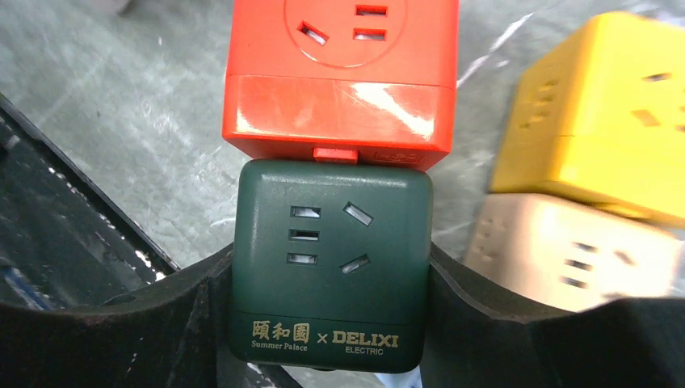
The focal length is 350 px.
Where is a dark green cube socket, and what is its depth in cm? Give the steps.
Location: (331, 259)
Endpoints: (232, 260), (428, 273)
Size in pixels = sqrt((428 - 232)^2 + (273 - 260)^2) = 196 px
Physical size: about 5.5 cm
Distance from the camera = focal length * physical size / size in pixels = 350 * 5.5 / 196 = 9.8 cm
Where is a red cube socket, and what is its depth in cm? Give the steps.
Location: (342, 78)
Endpoints: (226, 77), (454, 86)
Size in pixels = sqrt((454 - 226)^2 + (86 - 77)^2) = 228 px
Physical size: about 5.7 cm
Distance from the camera = focal length * physical size / size in pixels = 350 * 5.7 / 228 = 8.8 cm
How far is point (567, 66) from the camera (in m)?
0.124
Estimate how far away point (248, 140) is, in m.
0.088
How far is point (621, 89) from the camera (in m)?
0.111
